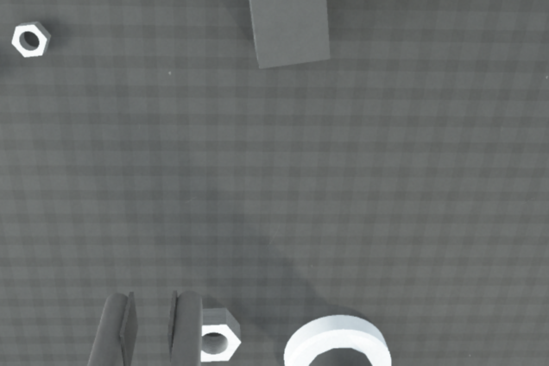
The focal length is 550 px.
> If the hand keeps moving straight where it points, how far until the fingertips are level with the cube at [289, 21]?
18.6 cm
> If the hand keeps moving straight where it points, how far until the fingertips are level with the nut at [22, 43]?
22.2 cm
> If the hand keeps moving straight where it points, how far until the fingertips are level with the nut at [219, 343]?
22.0 cm
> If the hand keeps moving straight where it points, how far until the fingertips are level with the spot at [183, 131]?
22.8 cm
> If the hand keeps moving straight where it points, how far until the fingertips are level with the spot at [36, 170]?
22.8 cm
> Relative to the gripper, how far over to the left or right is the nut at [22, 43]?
left: 10.7 cm
